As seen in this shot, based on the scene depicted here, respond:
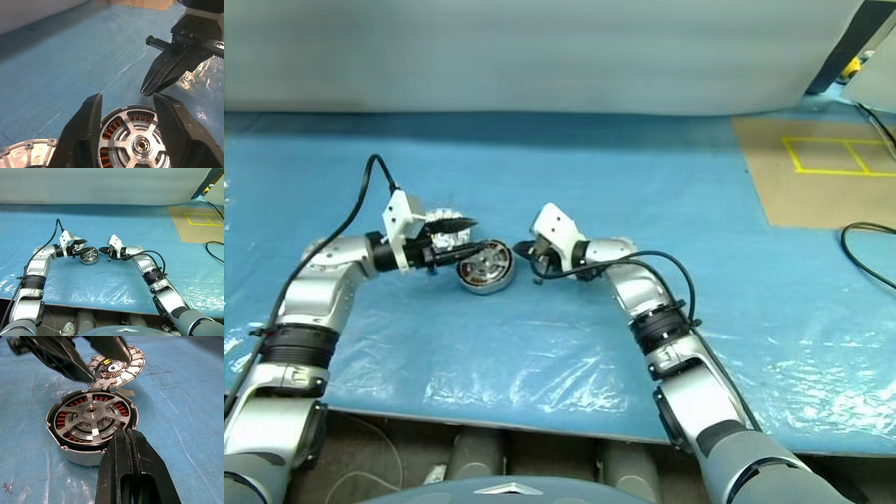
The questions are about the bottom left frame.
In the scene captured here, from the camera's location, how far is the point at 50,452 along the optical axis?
0.490ft

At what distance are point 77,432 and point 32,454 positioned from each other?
0.062 metres

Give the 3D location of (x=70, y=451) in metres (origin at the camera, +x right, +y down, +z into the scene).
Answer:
(-0.033, 0.025, 0.113)

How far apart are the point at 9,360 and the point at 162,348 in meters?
0.385

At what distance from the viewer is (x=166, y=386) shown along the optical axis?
24.7 cm

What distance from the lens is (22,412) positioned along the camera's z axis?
0.190 meters

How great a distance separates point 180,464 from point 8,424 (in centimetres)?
21.1

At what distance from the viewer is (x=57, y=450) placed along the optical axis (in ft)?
0.495

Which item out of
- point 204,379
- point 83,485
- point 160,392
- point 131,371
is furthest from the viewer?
point 204,379

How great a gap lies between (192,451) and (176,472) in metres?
0.036

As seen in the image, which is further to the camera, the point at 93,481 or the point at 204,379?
the point at 204,379

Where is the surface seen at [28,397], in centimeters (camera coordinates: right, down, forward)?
(-12.9, -3.8, 21.5)

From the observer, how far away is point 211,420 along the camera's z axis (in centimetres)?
19.1

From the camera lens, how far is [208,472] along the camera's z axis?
0.457 feet

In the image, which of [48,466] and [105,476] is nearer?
[105,476]

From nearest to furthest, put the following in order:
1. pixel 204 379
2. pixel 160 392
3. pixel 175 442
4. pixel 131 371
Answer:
pixel 175 442 → pixel 131 371 → pixel 160 392 → pixel 204 379

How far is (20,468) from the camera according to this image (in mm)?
136

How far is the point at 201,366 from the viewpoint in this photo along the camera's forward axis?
0.310 metres

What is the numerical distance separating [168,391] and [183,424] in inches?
3.06

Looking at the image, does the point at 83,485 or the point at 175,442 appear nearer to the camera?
the point at 83,485

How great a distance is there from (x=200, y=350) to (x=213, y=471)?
0.379 metres

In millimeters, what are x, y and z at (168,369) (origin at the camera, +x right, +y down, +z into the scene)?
(124, -112, 296)

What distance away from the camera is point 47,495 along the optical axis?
120 mm
